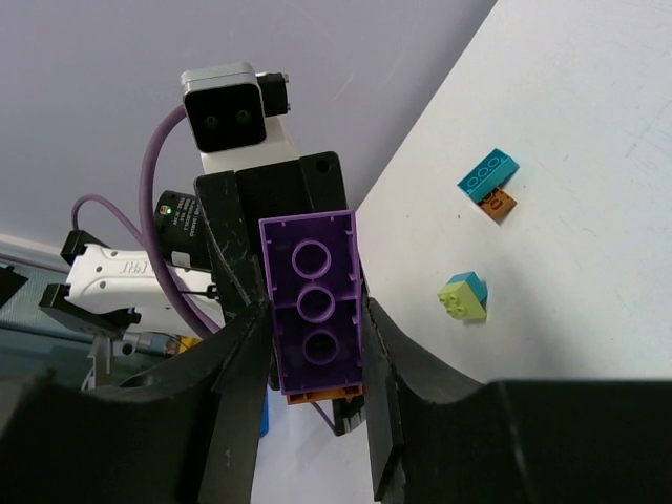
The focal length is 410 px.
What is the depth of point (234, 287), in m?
0.219
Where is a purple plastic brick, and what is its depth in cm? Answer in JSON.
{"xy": [311, 257], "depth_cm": 14.1}
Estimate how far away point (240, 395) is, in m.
0.093
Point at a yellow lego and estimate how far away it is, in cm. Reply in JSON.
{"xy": [456, 296], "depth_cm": 45.0}
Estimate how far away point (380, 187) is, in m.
0.773
